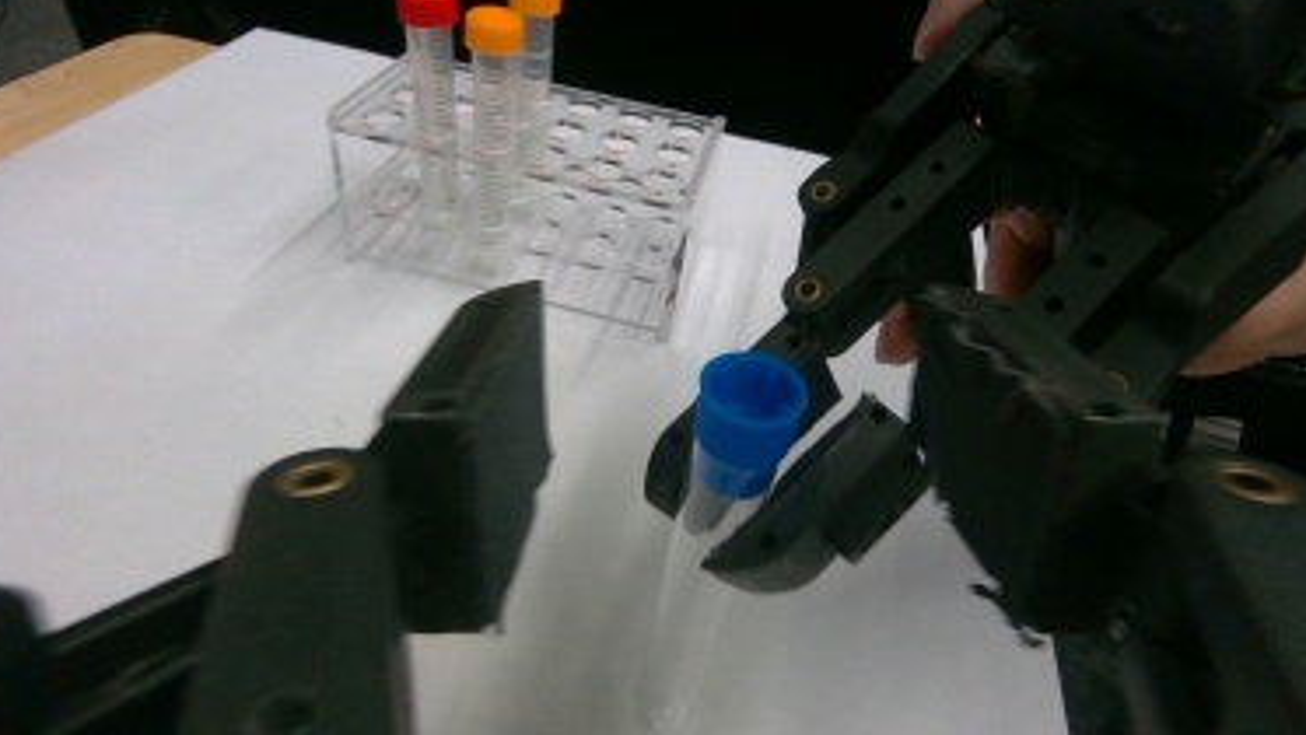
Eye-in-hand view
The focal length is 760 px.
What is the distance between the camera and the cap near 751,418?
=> The distance between the lens and the cap near 751,418 is 4.5 in.
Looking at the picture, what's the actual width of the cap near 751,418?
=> Side to side, the width of the cap near 751,418 is about 0.6 in.
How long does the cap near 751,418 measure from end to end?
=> A ruler laid along the cap near 751,418 would read about 0.9 in.
